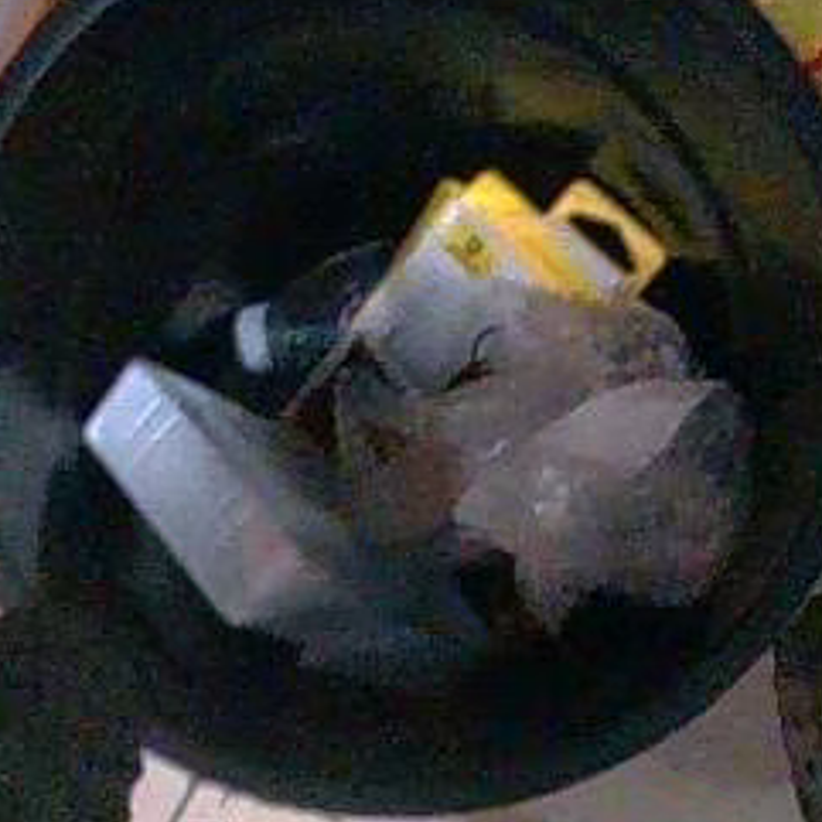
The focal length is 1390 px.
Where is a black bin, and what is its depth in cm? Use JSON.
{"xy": [271, 83], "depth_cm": 48.9}
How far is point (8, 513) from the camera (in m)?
0.435
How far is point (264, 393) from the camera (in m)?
0.567
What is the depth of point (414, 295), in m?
0.531
